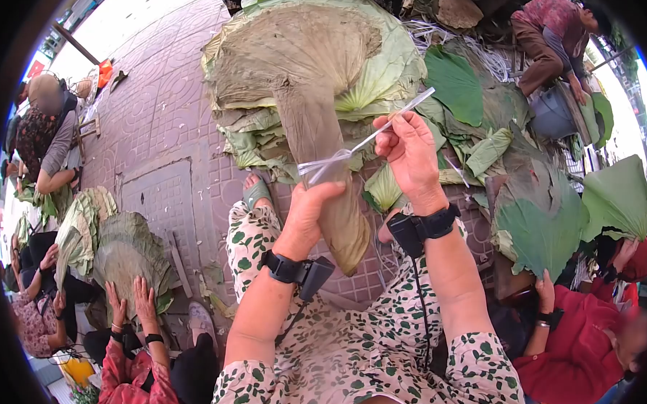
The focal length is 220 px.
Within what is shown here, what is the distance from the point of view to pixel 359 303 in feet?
2.259

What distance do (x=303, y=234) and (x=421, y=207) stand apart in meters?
0.165

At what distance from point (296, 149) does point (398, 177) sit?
0.147m

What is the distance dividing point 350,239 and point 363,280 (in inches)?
18.42

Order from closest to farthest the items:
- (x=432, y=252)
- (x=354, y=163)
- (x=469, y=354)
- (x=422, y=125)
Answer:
(x=469, y=354) < (x=422, y=125) < (x=432, y=252) < (x=354, y=163)

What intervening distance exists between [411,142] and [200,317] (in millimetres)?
879

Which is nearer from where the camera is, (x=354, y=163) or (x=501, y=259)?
(x=501, y=259)

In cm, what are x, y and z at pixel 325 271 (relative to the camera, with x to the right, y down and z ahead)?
(0.2, 9.9, 30.9)

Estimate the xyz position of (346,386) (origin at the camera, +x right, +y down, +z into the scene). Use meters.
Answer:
(0.025, 0.228, 0.206)

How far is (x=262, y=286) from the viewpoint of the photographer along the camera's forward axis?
29.5cm

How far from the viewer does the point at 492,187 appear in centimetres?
45.1

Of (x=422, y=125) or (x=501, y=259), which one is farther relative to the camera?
(x=501, y=259)

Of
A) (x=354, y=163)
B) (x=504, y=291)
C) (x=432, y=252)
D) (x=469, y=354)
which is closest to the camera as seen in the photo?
(x=469, y=354)

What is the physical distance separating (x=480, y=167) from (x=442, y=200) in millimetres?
654

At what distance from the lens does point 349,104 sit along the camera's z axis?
42.6cm

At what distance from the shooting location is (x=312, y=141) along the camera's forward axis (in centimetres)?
30.2

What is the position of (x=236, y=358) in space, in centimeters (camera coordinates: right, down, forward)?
(-12.4, 21.3, 23.5)

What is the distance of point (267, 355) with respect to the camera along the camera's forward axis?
0.272 m

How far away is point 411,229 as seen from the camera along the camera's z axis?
294 mm

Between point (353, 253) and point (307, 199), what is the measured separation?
0.360ft

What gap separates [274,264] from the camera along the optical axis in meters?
0.295

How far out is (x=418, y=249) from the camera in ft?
1.001
